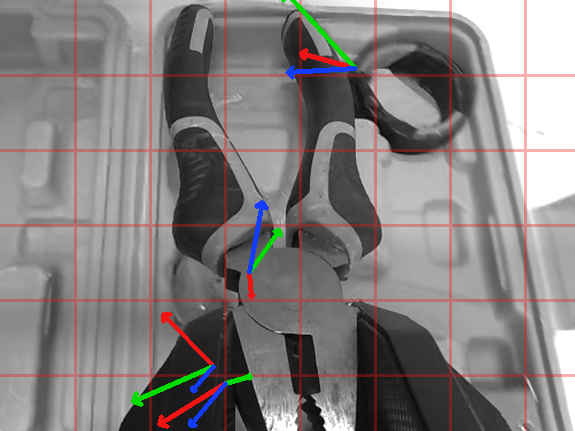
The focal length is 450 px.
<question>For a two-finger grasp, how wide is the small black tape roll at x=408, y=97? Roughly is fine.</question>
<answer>5 centimetres</answer>
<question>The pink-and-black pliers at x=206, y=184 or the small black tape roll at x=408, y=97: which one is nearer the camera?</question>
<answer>the pink-and-black pliers</answer>
